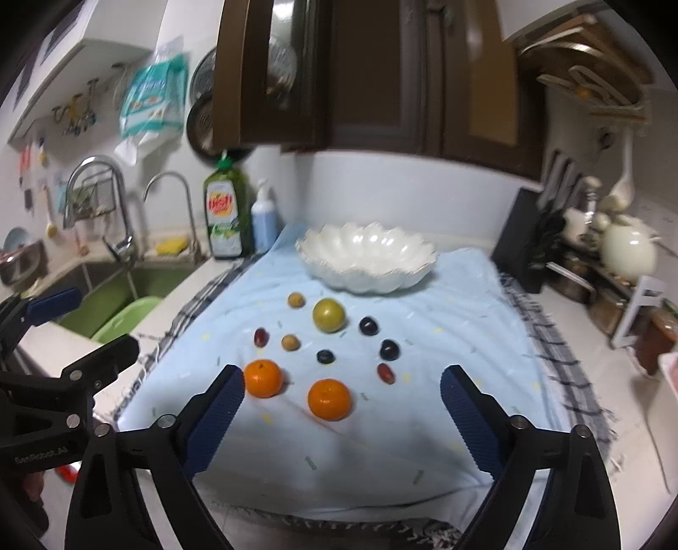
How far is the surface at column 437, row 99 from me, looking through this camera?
52.1 centimeters
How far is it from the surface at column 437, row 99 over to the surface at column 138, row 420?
87.5 centimeters
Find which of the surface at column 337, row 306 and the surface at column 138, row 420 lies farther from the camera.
the surface at column 337, row 306
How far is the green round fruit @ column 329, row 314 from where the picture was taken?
35.6 centimeters
